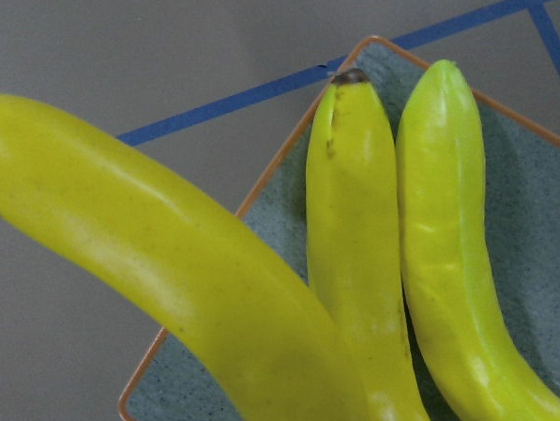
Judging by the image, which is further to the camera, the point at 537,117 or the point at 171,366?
the point at 537,117

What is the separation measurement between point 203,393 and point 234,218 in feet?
0.366

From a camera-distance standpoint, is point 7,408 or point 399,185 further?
point 7,408

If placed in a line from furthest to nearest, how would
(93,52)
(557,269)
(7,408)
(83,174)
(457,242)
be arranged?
(93,52) > (7,408) > (557,269) > (457,242) > (83,174)

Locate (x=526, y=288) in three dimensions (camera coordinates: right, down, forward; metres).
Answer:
(0.116, 0.037, 0.204)

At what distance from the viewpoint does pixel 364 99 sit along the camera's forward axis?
179 millimetres

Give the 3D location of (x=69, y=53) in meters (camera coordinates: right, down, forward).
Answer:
(-0.138, -0.103, 0.289)

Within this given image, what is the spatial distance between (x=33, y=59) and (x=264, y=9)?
0.156 meters

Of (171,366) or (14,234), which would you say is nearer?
(171,366)

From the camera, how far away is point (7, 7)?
29.8 centimetres

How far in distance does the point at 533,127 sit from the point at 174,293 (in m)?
0.180

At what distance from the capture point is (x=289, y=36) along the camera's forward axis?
0.914ft

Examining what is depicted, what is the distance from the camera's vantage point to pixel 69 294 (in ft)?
0.872

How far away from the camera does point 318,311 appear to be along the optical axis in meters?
0.117

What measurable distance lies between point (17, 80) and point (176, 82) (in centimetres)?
10.8

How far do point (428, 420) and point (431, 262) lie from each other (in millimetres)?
62

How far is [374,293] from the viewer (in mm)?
176

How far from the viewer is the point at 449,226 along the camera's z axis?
0.179m

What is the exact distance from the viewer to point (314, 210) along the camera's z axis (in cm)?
18.7

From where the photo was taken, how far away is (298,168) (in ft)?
0.675

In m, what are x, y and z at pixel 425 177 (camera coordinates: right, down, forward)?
(0.061, -0.014, 0.182)

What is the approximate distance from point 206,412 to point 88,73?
221 mm

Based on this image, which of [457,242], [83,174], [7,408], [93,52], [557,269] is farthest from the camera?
[93,52]
